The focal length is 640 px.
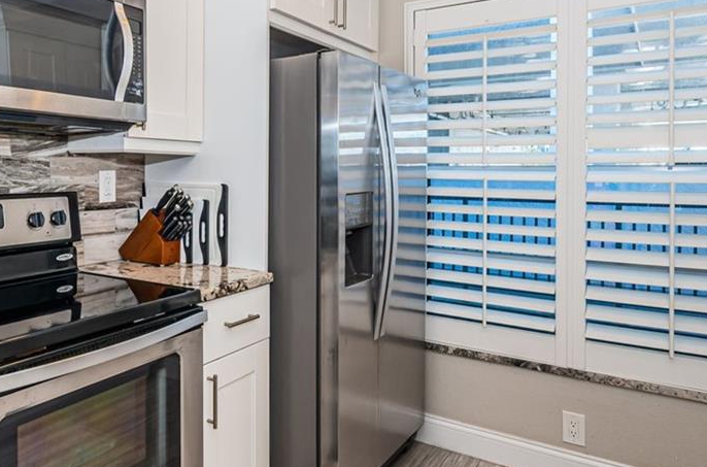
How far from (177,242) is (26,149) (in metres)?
0.64

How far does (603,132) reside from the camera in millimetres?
2737

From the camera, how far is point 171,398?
1.78 meters

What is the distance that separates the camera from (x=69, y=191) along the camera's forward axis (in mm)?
2119

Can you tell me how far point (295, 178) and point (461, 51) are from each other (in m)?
1.18

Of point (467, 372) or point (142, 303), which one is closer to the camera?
point (142, 303)

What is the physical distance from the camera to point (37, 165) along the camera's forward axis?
2.02 metres

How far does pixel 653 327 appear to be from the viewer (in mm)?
2757

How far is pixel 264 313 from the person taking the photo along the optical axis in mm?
2255

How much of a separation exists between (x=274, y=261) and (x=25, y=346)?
44.0 inches

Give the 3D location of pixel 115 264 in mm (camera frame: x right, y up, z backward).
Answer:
(-925, -117, -2344)

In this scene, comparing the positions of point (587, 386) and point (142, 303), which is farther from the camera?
point (587, 386)

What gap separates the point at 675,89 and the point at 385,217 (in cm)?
118

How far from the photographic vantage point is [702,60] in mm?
2581

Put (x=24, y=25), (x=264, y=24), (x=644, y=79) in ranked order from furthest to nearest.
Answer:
(x=644, y=79) > (x=264, y=24) > (x=24, y=25)

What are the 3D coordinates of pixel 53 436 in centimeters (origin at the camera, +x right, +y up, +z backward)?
(-70, -47, -142)

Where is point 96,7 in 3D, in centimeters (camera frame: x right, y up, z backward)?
(-77, 67, -172)

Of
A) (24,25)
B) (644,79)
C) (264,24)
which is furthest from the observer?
(644,79)

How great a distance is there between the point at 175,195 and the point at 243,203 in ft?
0.87

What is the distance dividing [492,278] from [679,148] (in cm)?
88

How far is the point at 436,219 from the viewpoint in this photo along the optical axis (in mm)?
3067

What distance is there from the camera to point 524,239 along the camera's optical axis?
2929 mm

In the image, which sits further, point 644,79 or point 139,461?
point 644,79
